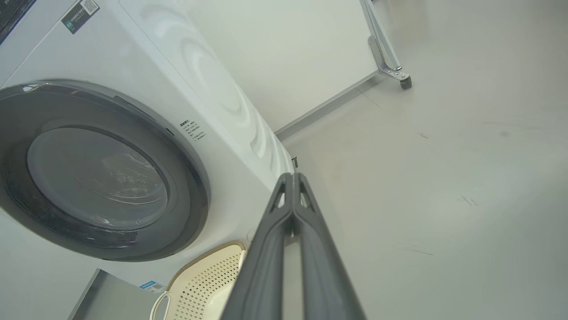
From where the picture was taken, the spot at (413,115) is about 76 cm away.
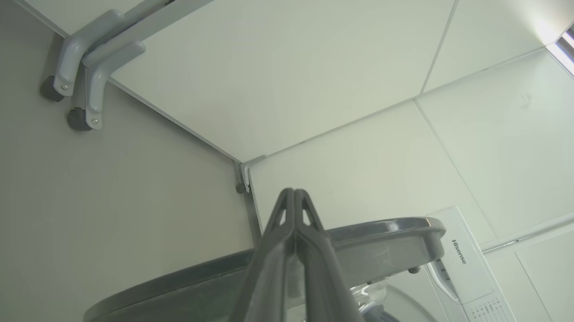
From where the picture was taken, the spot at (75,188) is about 48 cm away.
